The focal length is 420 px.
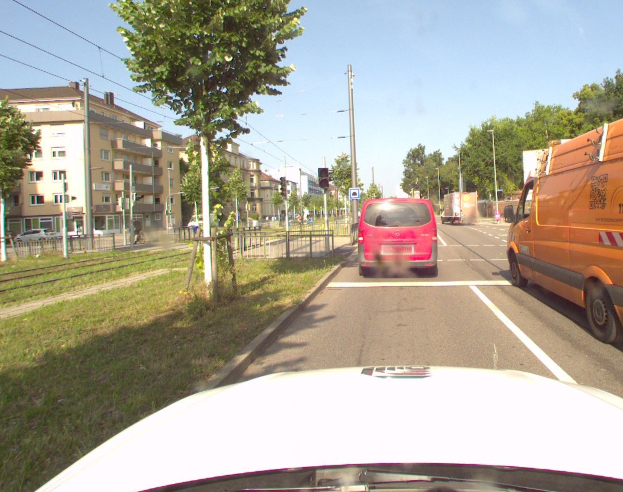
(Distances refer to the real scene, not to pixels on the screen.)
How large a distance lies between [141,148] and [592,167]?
66.7 metres

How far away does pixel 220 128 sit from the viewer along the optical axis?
23.6 ft

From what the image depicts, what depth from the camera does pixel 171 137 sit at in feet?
236

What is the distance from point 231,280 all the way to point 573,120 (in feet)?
257

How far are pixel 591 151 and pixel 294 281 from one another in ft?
19.9

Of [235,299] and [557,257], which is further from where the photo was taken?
[235,299]

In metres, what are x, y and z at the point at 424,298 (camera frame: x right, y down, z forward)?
(2.01, 0.91, 7.15)

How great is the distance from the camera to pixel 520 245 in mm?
7340

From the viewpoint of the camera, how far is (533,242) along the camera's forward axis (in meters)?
6.62

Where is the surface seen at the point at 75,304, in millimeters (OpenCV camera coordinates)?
(-3824, 927, 8122)

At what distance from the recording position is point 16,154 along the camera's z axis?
1881cm

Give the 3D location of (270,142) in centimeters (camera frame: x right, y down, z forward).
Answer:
(-214, -596, 2493)

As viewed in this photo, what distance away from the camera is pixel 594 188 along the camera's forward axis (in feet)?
14.6

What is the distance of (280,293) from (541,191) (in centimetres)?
475

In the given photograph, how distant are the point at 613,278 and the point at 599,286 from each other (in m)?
0.28

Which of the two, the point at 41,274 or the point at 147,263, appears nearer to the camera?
the point at 41,274

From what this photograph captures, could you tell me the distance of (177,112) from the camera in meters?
7.38

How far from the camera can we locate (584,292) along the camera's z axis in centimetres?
479

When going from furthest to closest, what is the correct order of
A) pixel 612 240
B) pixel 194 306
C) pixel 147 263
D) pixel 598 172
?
1. pixel 147 263
2. pixel 194 306
3. pixel 598 172
4. pixel 612 240

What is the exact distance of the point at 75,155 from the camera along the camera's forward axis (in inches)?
2213

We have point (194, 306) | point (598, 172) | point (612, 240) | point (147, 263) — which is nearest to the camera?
point (612, 240)

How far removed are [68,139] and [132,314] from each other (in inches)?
2260

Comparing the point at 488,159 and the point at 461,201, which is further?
the point at 488,159
